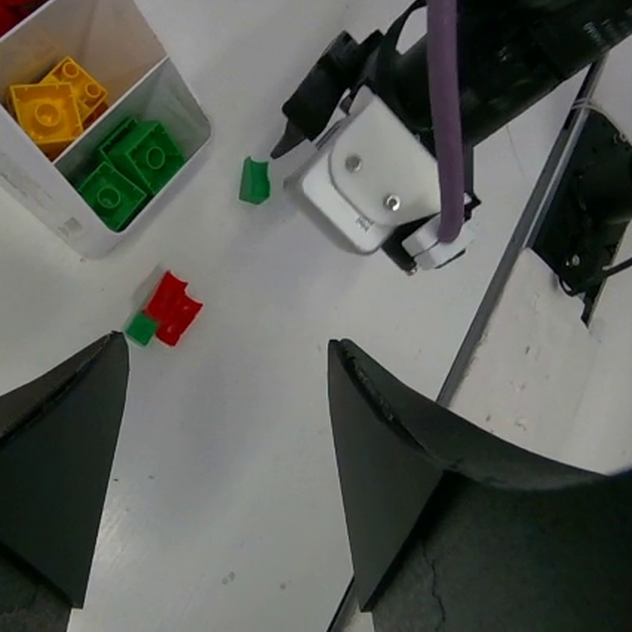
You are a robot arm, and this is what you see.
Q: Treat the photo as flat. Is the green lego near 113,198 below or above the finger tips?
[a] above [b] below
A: a
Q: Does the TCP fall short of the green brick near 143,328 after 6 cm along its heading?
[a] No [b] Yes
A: b
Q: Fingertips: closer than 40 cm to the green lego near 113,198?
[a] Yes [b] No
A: a
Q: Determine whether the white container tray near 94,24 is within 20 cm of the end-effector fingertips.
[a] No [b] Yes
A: a
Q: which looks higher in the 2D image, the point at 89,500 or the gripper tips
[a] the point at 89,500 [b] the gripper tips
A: b
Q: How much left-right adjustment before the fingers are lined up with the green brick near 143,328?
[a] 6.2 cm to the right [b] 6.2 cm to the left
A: b
